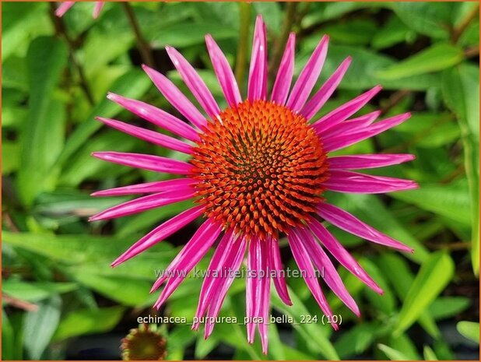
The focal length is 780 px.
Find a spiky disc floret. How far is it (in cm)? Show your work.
Pixel: (260, 169)
Endpoints: (236, 107), (283, 231)
Size in pixels = √((283 − 236)² + (231 − 107)²) = 133 px
Actual size ≈ 3.5 cm
Depth = focal length × actual size / size in pixels = 780 × 3.5 / 133 = 20.5 cm
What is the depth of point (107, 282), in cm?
25.8
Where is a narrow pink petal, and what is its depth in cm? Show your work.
Pixel: (265, 296)
Endpoints: (264, 353), (265, 240)
Size in pixels = √((265 − 264)² + (353 − 240)²) = 113 px
Actual size ≈ 2.9 cm
Depth = focal length × actual size / size in pixels = 780 × 2.9 / 113 = 20.0 cm
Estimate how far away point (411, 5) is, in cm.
25.4
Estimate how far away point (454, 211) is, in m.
0.240
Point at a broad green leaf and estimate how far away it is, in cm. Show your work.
Pixel: (42, 117)
Endpoints: (29, 203), (48, 36)
Size in pixels = √((48 − 29)² + (203 − 36)²) = 168 px
Actual size ≈ 5.5 cm
Depth = focal length × actual size / size in pixels = 780 × 5.5 / 168 = 25.5 cm
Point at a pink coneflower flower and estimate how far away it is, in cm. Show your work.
Pixel: (256, 177)
Endpoints: (167, 47), (359, 313)
Size in pixels = √((359 − 167)² + (313 − 47)²) = 328 px
Actual size ≈ 8.6 cm
Depth = focal length × actual size / size in pixels = 780 × 8.6 / 328 = 20.5 cm
